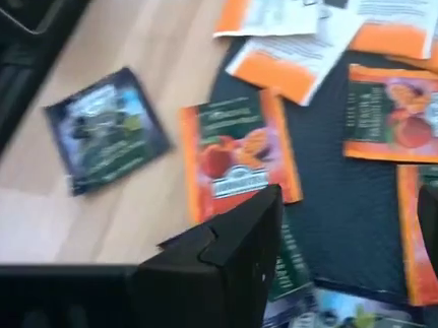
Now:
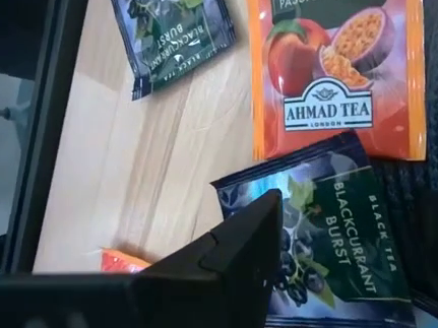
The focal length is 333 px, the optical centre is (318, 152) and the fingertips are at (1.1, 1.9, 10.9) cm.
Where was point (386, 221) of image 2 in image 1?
[294, 238]
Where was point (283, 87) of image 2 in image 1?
[210, 174]
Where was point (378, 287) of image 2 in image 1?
[294, 281]
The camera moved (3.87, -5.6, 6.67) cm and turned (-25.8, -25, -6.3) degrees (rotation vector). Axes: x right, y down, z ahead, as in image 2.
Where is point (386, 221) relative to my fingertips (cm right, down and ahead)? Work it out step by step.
In image 1: (294, 238)
Lens distortion: small
With the camera's turn undone = (294, 238) rotated by (25.8, 25, 6.3) degrees = (445, 89)
Disparity in y = 89 − 221 = -132 px
Pixels from centre = 89 − 152 = -63 px
Depth = (focal length × move down − pixels from centre × move ahead) / disparity = (333 × (-5.6) − (-63) × 6.67) / (-132) = (-1864.8 − (-420.21)) / (-132) = -1444.59 / (-132) = 10.9 cm
Right of the camera = (x − centre x) × depth / focal length = (386 − 318) × 10.9 / 333 = 2.2 cm
Down from the camera = (y − centre y) × depth / focal length = (221 − 152) × 10.9 / 333 = 2.3 cm
Offset = (right, down, depth) − fingertips = (2.2, 2.3, 10.9) − (1.1, 1.9, 10.9) = (1.1, 0.4, 0.0) cm
Is that point where the fingertips would close? yes
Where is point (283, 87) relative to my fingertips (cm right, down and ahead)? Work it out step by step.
In image 1: (210, 174)
Lens distortion: small
With the camera's turn undone = (210, 174) rotated by (25.8, 25, 6.3) degrees = (366, 13)
Disparity in x = 366 − 283 = 83 px
Pixels from centre = 366 − 318 = 48 px
Depth = (focal length × move right − pixels from centre × move ahead) / disparity = (333 × 3.87 − 48 × 6.67) / 83 = (1288.71 − 320.16) / 83 = 968.55 / 83 = 11.7 cm
Right of the camera = (x − centre x) × depth / focal length = (283 − 318) × 11.7 / 333 = -1.2 cm
Down from the camera = (y − centre y) × depth / focal length = (87 − 152) × 11.7 / 333 = -2.3 cm
Offset = (right, down, depth) − fingertips = (-1.2, -2.3, 11.7) − (1.1, 1.9, 10.9) = (-2.3, -4.2, 0.8) cm
Is that point where the fingertips would close? no
